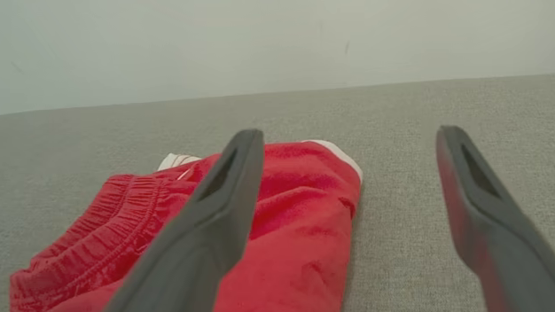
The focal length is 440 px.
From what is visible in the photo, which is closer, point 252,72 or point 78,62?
point 252,72

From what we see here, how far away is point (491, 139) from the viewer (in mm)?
315

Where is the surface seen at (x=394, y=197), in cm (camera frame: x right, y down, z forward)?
(7.9, 2.8, 28.4)

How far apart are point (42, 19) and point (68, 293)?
0.674 m

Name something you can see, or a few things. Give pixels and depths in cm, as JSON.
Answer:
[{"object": "folded red garment", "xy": [293, 273], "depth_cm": 20.7}]

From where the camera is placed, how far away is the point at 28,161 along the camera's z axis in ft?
1.536

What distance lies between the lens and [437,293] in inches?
8.57

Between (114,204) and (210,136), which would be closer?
(114,204)

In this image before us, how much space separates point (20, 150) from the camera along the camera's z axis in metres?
0.506

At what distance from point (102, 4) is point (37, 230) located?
47.8cm

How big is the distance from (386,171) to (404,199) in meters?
0.035

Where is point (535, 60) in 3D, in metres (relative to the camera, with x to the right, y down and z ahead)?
(0.362, -0.135, 0.546)

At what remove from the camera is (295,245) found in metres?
0.220

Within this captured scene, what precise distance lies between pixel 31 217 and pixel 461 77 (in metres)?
0.530

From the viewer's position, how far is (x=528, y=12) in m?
0.520

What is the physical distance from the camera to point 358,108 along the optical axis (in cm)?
41.8

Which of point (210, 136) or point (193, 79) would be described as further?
point (193, 79)

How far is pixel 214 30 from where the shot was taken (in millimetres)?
683
